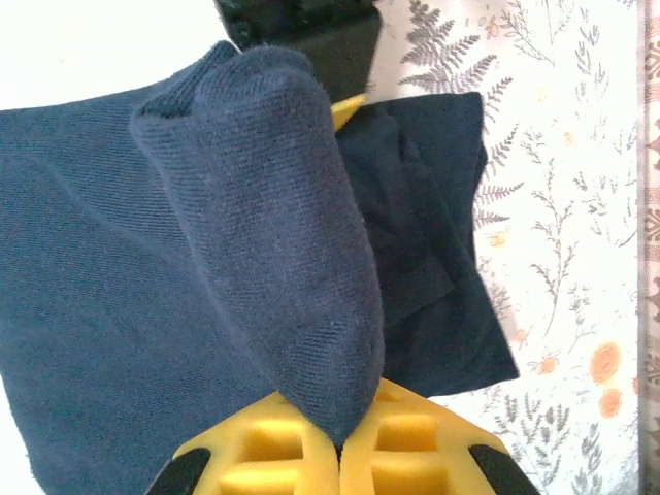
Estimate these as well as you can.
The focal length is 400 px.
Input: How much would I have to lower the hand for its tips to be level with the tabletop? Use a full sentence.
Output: To bring its tips level with the tabletop, the hand must descend 5.7 inches.
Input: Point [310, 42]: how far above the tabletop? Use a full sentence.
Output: Point [310, 42] is 2.6 inches above the tabletop.
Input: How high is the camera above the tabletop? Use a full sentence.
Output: The camera is 8.9 inches above the tabletop.
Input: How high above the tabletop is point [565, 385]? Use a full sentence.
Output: Measured up from the tabletop, point [565, 385] is at 0.0 inches.
